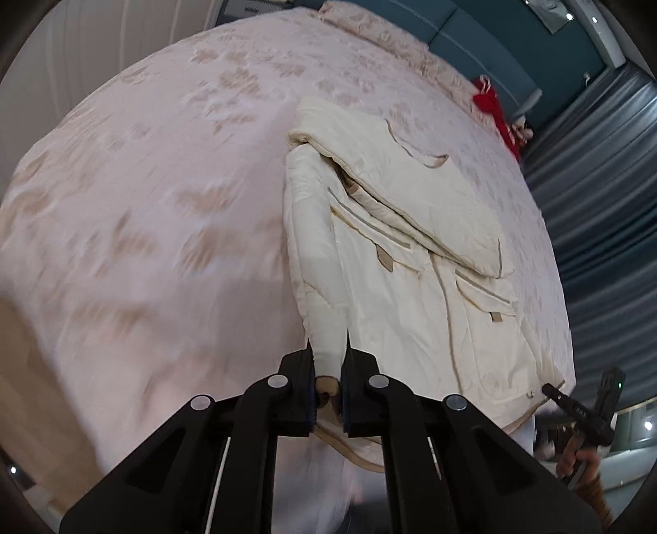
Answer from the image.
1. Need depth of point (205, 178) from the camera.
Roughly 10.3 inches from the viewpoint.
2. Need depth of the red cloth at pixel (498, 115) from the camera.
Roughly 46.9 inches from the viewpoint.
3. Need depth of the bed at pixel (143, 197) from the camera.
Roughly 8.5 inches from the viewpoint.
